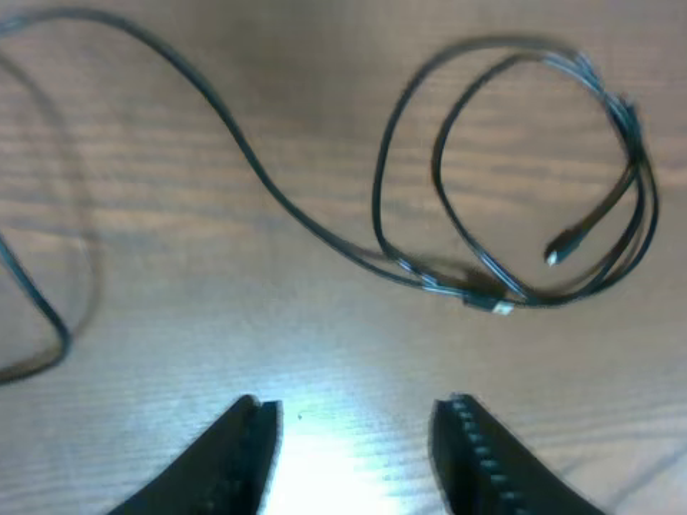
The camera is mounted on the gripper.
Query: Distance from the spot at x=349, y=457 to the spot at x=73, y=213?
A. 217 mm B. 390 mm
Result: A
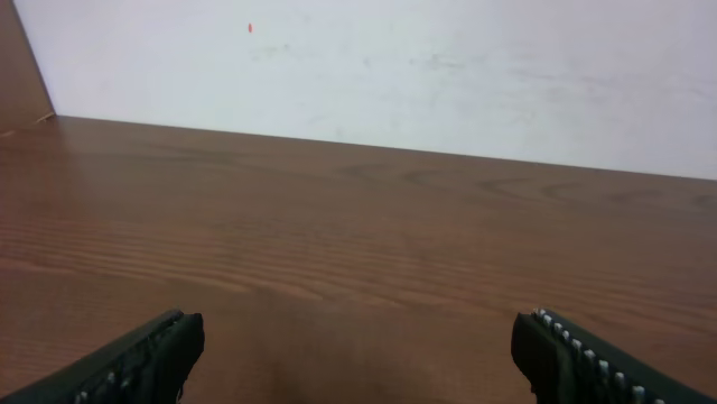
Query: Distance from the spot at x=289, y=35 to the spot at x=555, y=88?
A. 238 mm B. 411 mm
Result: B
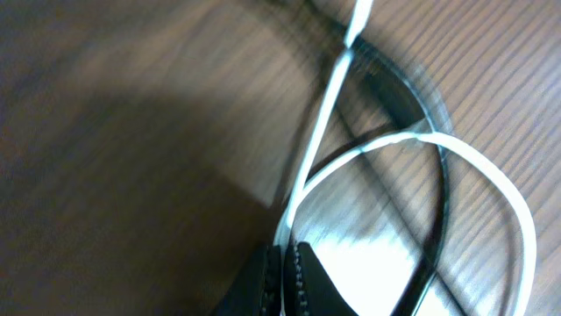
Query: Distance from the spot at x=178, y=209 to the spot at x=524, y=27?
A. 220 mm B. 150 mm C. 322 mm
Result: B
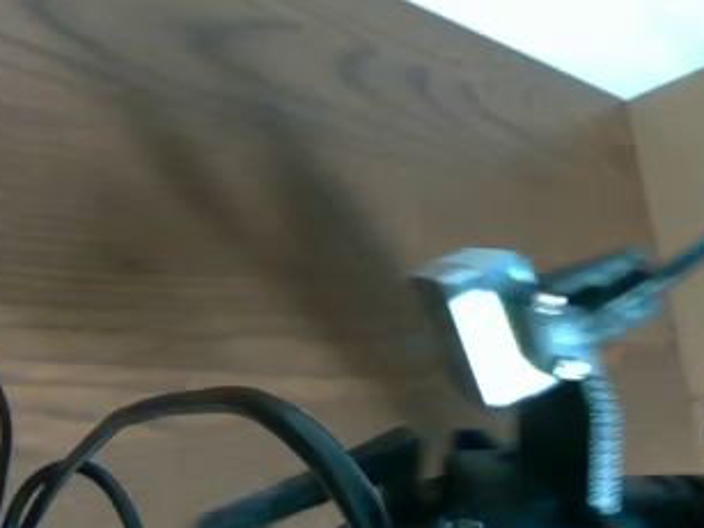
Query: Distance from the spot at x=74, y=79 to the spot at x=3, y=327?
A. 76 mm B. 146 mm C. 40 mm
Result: B
